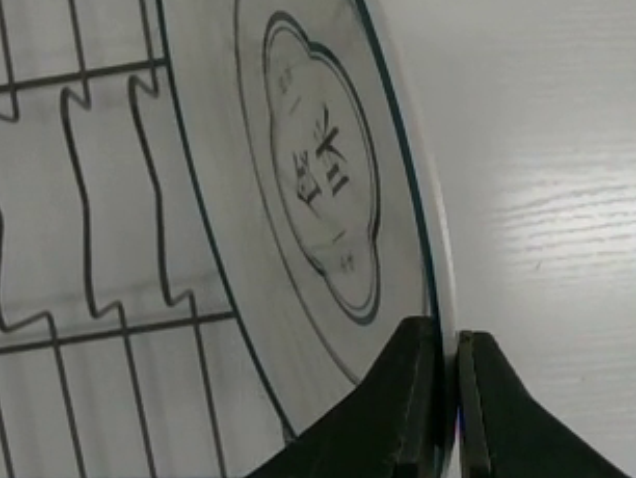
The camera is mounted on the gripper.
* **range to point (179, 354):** 37.7 cm.
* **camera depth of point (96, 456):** 38.7 cm.
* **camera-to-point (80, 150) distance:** 37.6 cm.
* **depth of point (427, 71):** 35.2 cm.
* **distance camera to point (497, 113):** 34.8 cm.
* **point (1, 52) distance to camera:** 37.8 cm.
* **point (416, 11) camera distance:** 35.1 cm.
